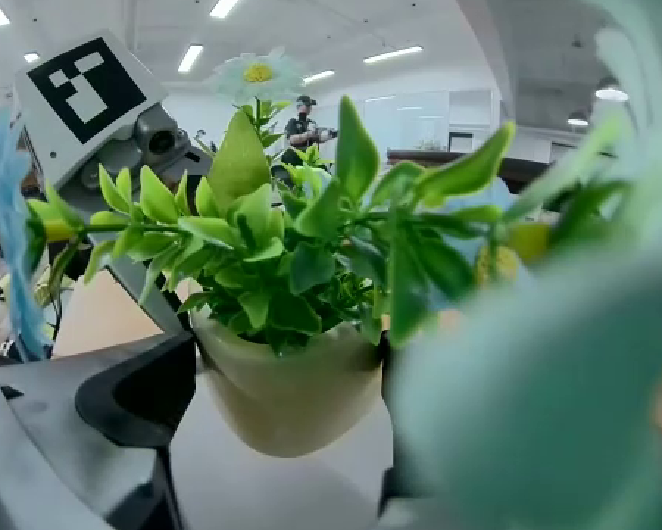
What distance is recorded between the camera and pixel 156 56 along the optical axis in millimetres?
2456

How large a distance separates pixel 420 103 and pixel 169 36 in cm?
538.2

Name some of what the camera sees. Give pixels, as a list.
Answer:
- pot [287,399]

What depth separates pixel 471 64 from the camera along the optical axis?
3027 mm

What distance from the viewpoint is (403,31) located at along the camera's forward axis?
9.547 ft

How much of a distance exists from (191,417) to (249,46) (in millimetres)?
6037

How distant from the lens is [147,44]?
208.2 cm

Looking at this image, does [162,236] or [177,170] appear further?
[177,170]

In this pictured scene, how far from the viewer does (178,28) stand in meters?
2.040

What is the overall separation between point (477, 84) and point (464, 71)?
14.71 inches

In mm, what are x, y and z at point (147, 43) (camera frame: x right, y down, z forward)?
(-3381, -4165, 2046)

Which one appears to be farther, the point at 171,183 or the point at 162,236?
the point at 171,183

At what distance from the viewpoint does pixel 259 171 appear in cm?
8.4

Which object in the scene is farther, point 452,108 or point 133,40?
point 452,108

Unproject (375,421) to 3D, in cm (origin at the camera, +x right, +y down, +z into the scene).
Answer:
(5.0, 16.3, 21.7)

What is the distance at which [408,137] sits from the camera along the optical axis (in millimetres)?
4374

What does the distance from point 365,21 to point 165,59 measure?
4.273 m

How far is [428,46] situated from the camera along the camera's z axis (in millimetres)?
3120
